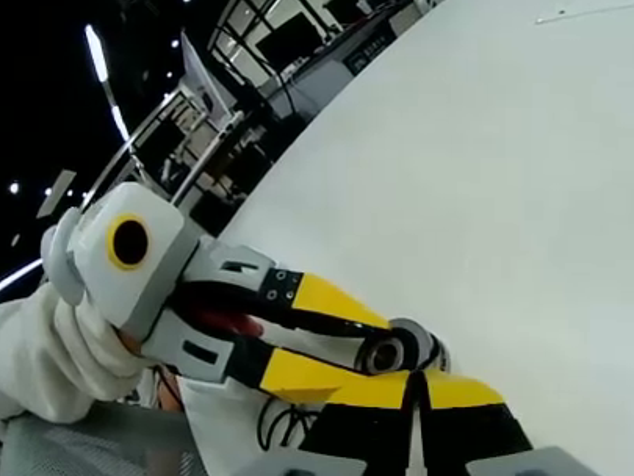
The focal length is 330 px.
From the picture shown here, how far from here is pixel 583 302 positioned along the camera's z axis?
97mm

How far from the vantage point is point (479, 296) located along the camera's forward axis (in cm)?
14.0

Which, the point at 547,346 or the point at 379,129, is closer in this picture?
the point at 547,346

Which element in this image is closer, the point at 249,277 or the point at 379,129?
the point at 249,277

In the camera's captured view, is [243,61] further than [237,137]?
Yes

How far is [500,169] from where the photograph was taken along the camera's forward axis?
17.9 cm

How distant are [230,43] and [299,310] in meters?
5.849

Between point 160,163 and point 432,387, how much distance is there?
377.2cm

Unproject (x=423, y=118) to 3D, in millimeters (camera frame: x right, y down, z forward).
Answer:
(102, -120, 302)

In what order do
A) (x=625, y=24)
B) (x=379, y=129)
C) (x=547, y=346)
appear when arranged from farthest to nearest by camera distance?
(x=379, y=129) → (x=625, y=24) → (x=547, y=346)

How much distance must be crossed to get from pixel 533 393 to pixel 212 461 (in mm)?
236

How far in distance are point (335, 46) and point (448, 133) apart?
2116 millimetres

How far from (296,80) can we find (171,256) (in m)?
2.329

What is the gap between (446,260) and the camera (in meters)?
0.169

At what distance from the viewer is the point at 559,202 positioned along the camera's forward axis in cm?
13.2

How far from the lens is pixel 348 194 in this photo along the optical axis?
0.308 metres

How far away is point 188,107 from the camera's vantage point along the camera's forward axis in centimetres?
495.8

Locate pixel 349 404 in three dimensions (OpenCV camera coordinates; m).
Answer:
(0.006, 0.045, 0.082)

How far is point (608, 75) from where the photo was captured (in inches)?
5.72

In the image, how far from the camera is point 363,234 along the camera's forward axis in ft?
0.809

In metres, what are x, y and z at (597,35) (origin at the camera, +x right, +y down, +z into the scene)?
(0.242, -0.189, 0.177)

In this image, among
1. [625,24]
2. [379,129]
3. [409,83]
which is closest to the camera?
[625,24]

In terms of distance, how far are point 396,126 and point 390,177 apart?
0.319 feet
